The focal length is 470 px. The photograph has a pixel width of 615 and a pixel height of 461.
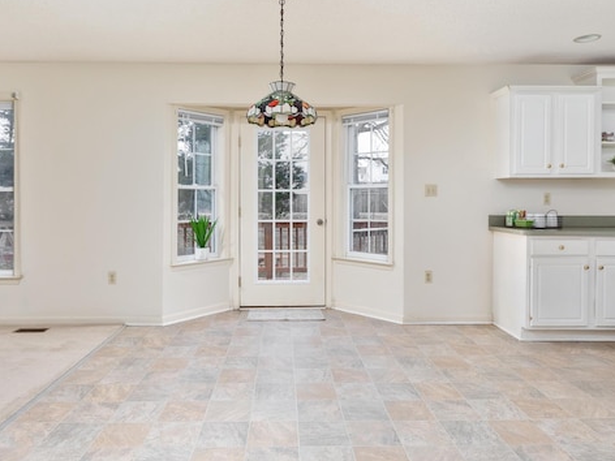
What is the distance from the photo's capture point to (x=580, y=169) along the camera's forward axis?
407cm

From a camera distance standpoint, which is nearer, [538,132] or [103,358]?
[103,358]

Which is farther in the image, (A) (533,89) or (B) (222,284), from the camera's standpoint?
(B) (222,284)

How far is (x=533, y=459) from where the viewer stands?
2150 millimetres

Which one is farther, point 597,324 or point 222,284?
point 222,284

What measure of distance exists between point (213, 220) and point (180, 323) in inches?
41.4

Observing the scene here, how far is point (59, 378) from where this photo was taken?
9.78 feet

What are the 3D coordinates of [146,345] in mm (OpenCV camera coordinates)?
(-1256, 892, 3683)

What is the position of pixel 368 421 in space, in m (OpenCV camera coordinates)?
(0.30, 0.96, 2.47)

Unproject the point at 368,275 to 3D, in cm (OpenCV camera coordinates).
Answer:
(59, 43, 467)

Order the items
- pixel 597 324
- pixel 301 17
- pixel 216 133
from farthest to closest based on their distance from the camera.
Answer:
pixel 216 133
pixel 597 324
pixel 301 17

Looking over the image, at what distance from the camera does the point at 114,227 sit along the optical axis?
4.24m

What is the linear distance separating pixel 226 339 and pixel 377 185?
2.04 metres

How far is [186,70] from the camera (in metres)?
4.20

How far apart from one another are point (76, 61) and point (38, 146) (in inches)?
33.0

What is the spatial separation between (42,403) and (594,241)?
160 inches

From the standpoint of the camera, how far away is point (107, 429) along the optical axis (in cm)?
233

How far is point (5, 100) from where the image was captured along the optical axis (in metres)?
4.10

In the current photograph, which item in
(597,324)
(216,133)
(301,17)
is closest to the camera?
(301,17)

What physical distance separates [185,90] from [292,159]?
125 cm

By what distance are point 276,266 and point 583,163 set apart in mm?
2920

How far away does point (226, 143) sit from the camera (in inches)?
185

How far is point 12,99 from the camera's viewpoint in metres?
4.08
